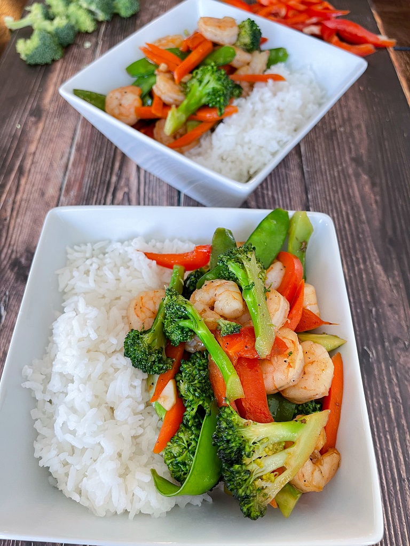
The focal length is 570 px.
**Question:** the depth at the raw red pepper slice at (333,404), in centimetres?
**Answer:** 25.7 cm

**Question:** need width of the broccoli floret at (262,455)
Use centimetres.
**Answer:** 5.1 cm

